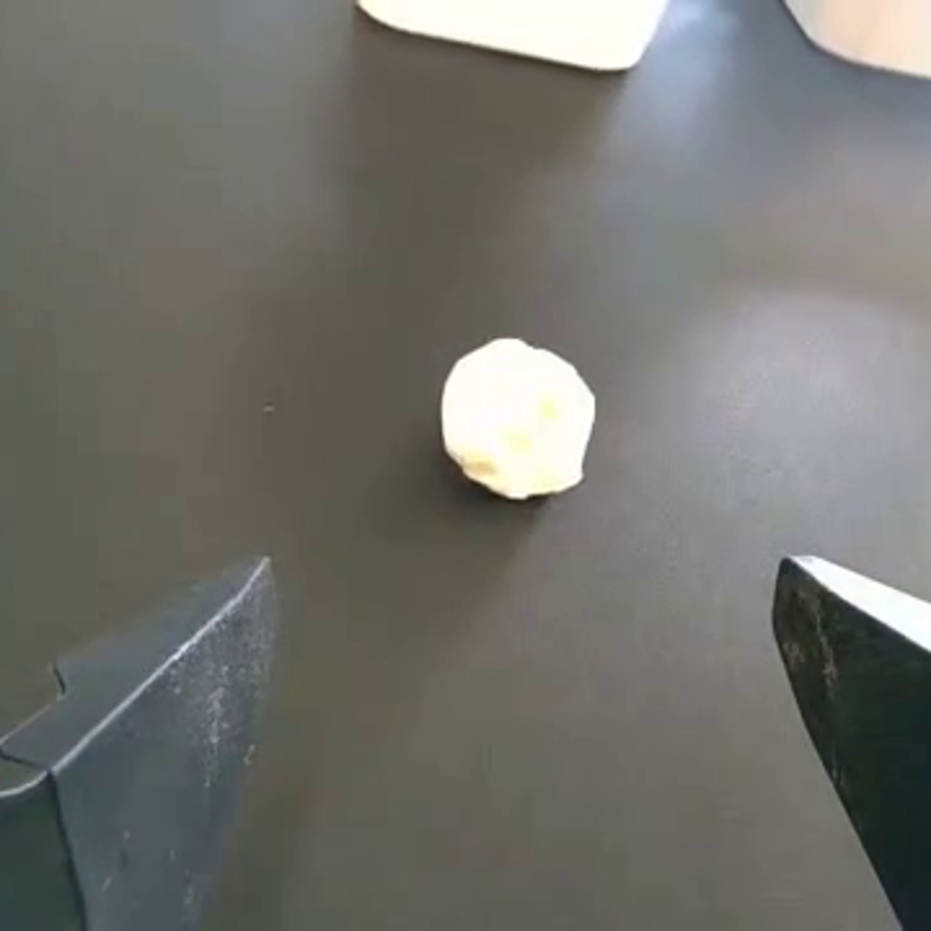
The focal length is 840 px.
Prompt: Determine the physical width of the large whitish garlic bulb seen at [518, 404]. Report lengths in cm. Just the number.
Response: 3.2

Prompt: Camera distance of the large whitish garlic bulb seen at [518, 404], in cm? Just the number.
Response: 17.2

